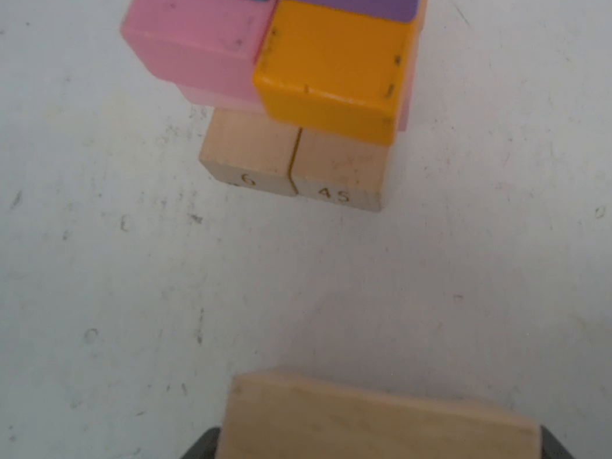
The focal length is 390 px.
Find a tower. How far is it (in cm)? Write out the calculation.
Position in the image: (312, 117)
Edge pixels: (124, 36), (420, 36)
Span in the image = 420 - 124 = 296 px
Real span ≈ 6.2 cm
Depth = focal length × real span / span in the image = 390 × 6.2 / 296 = 8.2 cm
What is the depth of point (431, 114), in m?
0.12
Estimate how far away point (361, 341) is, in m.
0.10
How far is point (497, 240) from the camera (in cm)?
10.8
